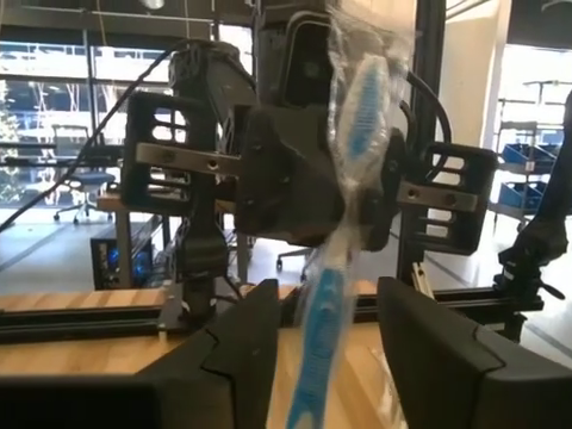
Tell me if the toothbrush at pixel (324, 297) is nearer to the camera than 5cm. no
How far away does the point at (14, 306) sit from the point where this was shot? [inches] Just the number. 26.8
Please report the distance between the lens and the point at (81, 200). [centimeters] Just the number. 426.2
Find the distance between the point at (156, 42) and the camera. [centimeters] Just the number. 433.0
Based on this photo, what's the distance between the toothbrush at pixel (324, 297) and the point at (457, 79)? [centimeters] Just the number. 488.9
